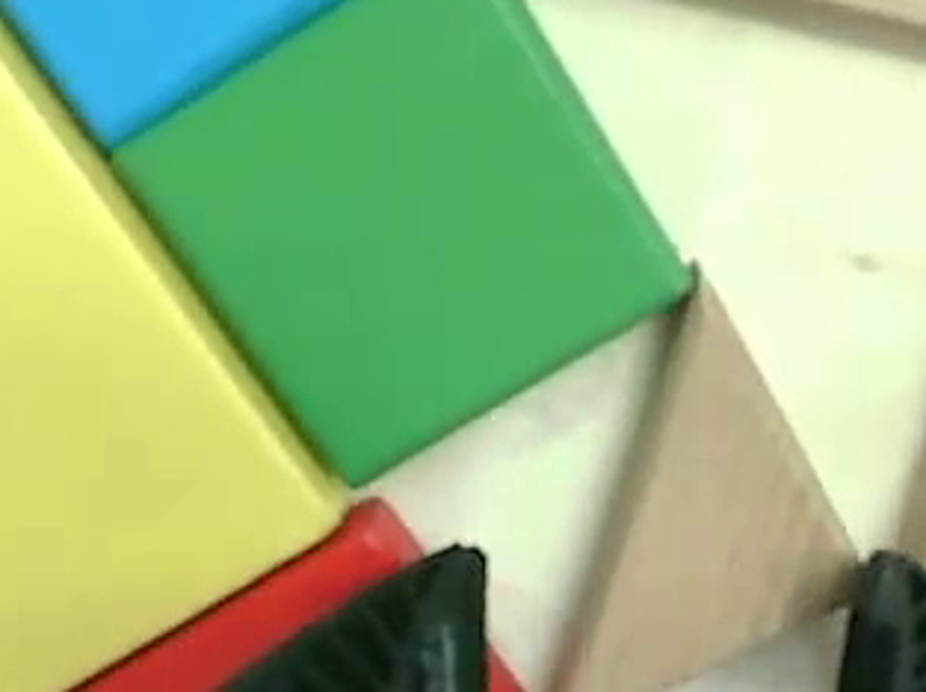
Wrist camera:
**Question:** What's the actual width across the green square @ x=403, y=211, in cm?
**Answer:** About 4.1 centimeters.

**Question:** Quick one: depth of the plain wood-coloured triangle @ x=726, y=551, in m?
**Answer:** About 0.139 meters from the camera.

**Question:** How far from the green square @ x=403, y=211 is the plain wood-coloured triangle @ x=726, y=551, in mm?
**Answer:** It's about 48 millimeters.

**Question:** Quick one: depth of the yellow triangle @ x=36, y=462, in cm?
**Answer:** Close to 13.6 centimeters.

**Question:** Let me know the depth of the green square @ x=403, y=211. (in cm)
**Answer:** It's roughly 12.8 centimeters from the lens.

